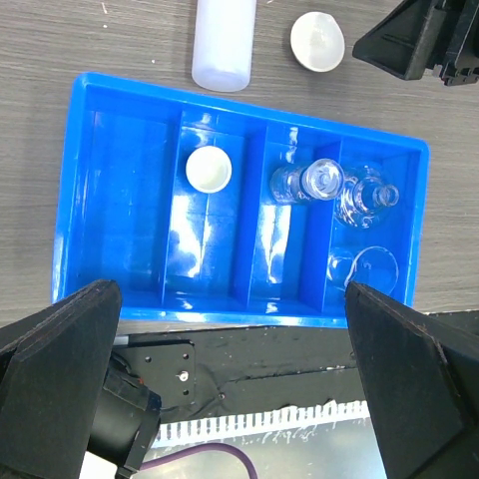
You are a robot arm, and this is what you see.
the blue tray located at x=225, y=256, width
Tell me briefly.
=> Maybe 0.194 metres.
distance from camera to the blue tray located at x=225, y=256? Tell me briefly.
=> The camera is 0.433 metres from the blue tray located at x=225, y=256.
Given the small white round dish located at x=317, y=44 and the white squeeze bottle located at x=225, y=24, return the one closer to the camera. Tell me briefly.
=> The white squeeze bottle is nearer the lens.
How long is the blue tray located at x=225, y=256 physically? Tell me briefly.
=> My estimate is 0.347 metres.
